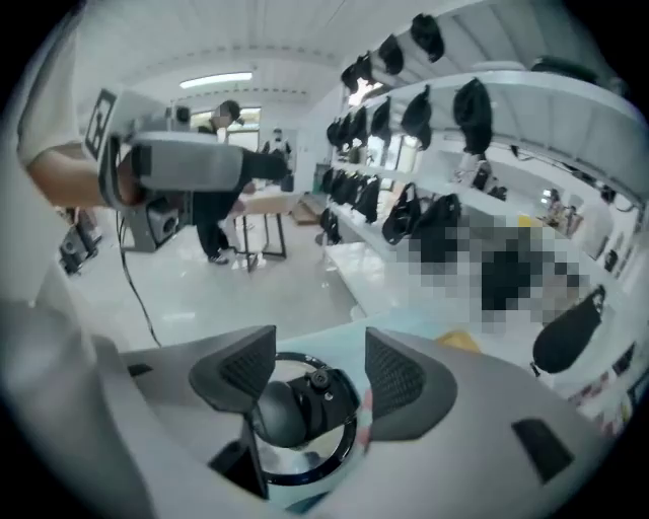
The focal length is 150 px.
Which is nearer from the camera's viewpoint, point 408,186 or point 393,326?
point 393,326

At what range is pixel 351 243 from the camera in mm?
1787

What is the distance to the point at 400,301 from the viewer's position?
1.07m

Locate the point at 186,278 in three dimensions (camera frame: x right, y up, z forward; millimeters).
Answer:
(-1386, -235, 1233)

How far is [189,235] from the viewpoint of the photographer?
1928 mm

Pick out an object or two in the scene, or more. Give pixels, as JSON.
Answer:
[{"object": "black knob", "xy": [285, 414]}]

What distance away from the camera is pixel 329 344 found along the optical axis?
0.34 metres

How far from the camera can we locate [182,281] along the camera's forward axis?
1189 millimetres

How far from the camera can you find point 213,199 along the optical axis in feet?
0.45

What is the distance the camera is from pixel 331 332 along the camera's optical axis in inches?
14.45

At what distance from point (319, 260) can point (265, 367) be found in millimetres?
1648

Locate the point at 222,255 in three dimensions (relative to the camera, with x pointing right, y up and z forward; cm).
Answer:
(-114.9, -1.0, 156.7)

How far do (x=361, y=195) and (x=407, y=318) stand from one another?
2.237 feet

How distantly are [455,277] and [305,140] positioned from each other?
13.027 feet

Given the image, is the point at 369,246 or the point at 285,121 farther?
the point at 285,121

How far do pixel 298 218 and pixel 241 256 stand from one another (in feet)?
4.15

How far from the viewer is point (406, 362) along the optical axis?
64 mm

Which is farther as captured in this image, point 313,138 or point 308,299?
point 313,138
